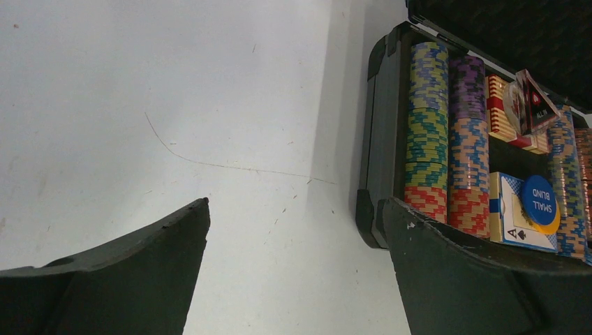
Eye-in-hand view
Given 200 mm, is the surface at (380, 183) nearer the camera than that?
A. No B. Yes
A
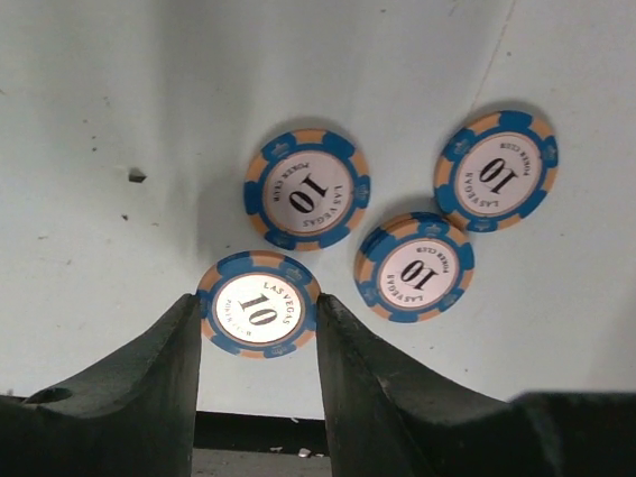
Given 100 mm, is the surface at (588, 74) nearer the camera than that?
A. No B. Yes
A
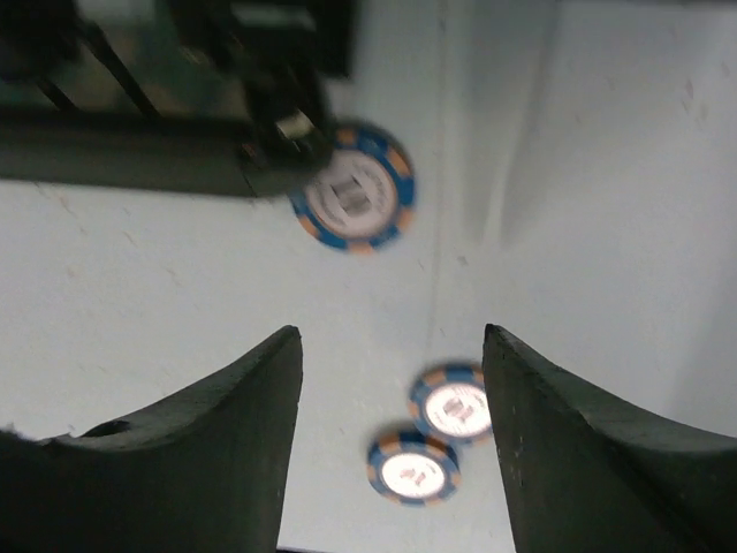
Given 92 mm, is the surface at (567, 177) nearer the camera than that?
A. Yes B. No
B
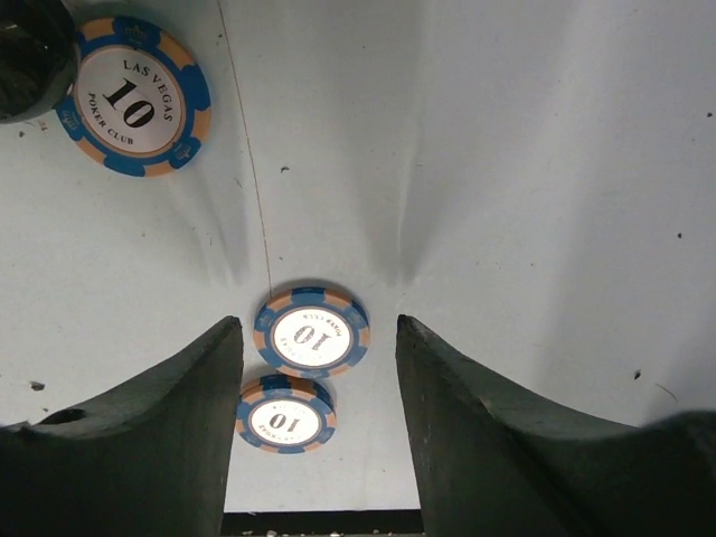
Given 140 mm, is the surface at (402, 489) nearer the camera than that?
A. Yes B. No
B
